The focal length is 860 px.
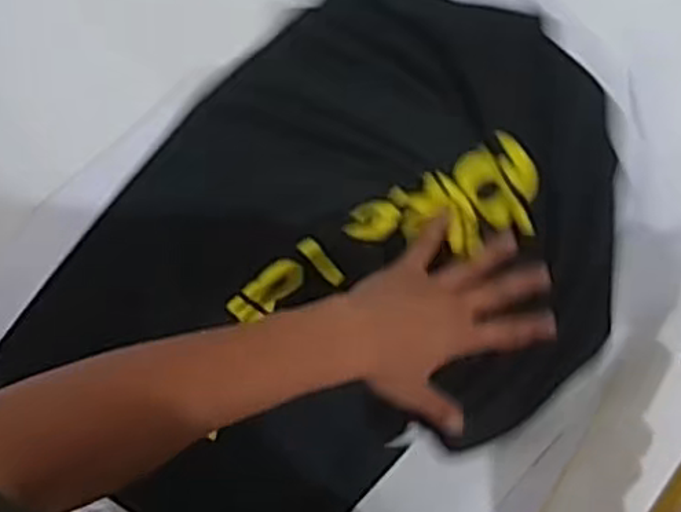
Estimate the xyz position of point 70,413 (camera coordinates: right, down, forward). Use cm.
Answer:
(-13.5, 7.9, 44.0)

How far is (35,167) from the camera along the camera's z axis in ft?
2.430

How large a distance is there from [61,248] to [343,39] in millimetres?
257

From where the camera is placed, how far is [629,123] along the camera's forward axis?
662 mm

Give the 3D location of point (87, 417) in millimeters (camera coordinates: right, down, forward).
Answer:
(-128, 82, 444)

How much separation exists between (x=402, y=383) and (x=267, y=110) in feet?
0.731

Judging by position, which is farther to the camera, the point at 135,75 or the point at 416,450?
the point at 135,75

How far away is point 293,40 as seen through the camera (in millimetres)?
642

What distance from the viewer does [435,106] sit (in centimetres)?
66.7

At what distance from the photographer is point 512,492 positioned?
2.124 ft

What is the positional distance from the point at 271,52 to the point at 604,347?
33.1 cm

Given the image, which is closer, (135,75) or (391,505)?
(391,505)

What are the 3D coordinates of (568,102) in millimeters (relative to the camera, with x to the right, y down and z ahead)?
(175, -118, 660)

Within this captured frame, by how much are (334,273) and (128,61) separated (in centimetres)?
25.7

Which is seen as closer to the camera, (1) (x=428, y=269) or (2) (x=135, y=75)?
(1) (x=428, y=269)

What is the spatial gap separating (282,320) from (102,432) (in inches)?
4.84

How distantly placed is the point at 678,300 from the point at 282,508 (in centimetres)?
34.8

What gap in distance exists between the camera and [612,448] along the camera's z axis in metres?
0.660

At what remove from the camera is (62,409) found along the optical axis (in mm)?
438

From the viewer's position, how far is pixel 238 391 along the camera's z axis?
49.5 centimetres

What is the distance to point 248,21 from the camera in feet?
2.376
